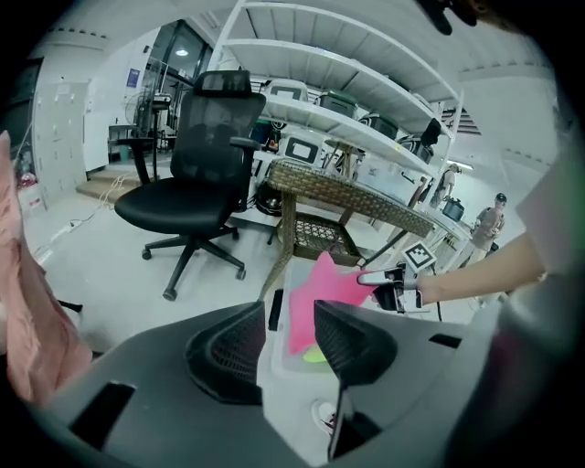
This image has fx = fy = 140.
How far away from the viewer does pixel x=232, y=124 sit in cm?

57.8 cm.

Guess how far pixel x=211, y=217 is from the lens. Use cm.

46.5 cm.

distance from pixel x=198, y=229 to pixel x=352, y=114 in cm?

113.4 cm.

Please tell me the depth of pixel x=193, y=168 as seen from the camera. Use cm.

63.5 cm.

